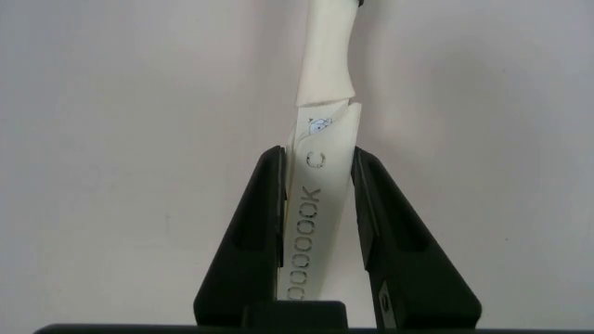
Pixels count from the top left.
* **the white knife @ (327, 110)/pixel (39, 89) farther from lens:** pixel (39, 89)
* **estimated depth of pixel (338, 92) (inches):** 5
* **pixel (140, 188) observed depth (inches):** 8
